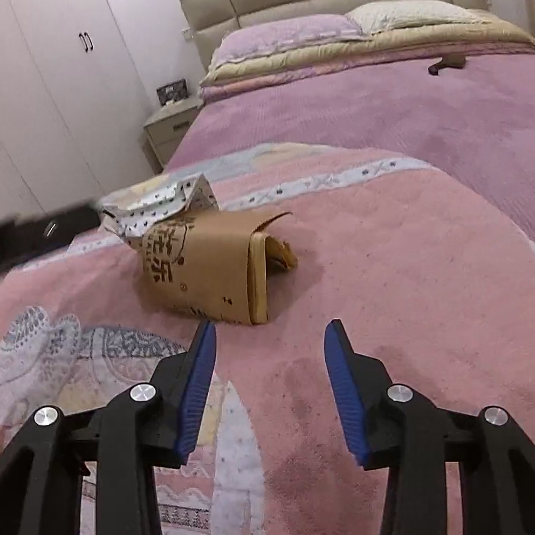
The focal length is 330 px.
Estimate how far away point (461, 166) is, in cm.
53.2
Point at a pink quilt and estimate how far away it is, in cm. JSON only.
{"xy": [436, 286], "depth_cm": 15.8}
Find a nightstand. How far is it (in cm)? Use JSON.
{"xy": [166, 128], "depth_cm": 188.7}
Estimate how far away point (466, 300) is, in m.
0.146
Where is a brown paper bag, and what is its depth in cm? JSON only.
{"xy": [206, 263], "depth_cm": 17.1}
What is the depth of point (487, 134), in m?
0.594
